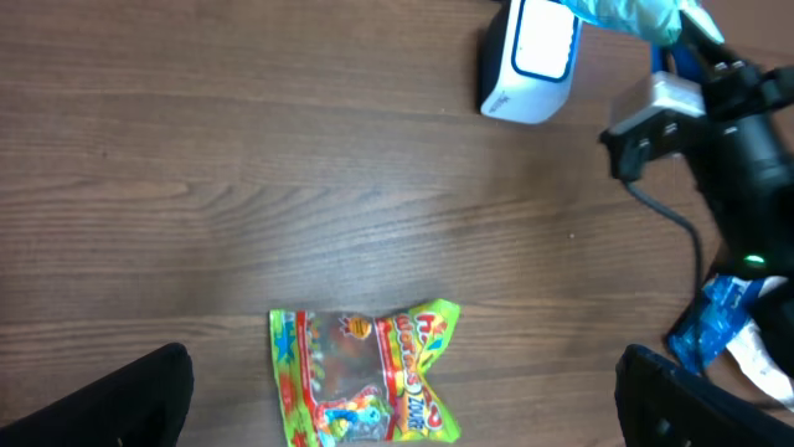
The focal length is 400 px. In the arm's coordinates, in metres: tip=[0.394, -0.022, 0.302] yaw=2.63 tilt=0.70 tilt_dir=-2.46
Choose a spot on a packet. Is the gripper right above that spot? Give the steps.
Packet: pixel (354, 359)
Going straight down, the gripper lands at: (304, 317)
Error right in the picture: about 0.043 m
Error up in the picture: about -0.036 m
Picture right, in the arm's axes = (cos(yaw), sin(yaw)) = (cos(2.63), sin(2.63)) = (-0.872, 0.490)
Picture up, in the arm's axes = (-sin(yaw), cos(yaw)) = (-0.490, -0.872)
Move = error right * picture right + error up * picture up = 0.043 * (-0.872, 0.490) + (-0.036) * (-0.490, -0.872) = (-0.020, 0.052) m
Target = tip + move = (0.394, -0.022) + (-0.020, 0.052) = (0.374, 0.030) m
Distance to move = sqrt((-0.020)^2 + 0.052^2) = 0.056 m
Lined up (within 0.02 m)? 0.056 >= 0.02, so no
